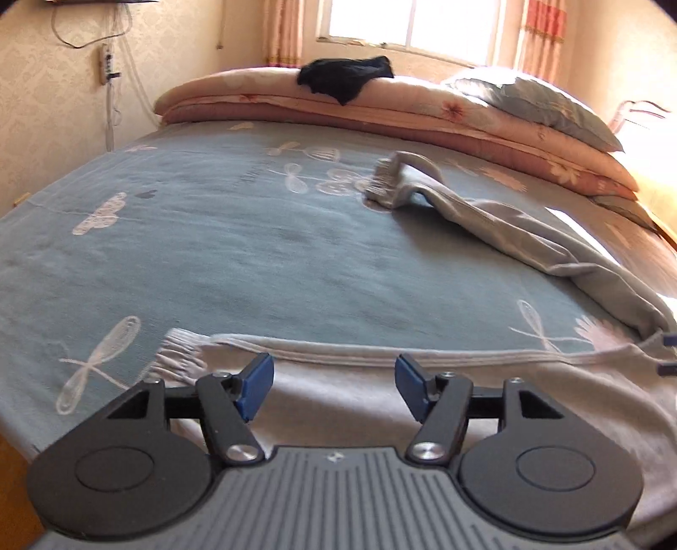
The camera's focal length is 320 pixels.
In camera coordinates, the grey sweatpants located at (x=347, y=401) has a depth of 22 cm.
Measured from the camera, point (x=404, y=245) is 41 cm away.
The camera sees point (x=398, y=444) at a depth of 20 cm.
